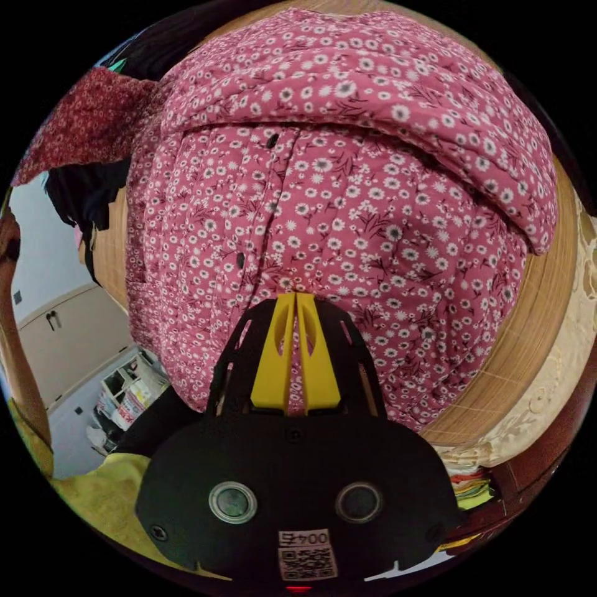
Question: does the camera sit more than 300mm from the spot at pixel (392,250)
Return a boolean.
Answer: false

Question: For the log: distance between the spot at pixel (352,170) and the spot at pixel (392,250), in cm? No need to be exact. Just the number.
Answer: 8

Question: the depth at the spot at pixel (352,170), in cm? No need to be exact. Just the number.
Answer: 13

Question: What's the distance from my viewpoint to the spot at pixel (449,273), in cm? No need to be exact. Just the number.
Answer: 13

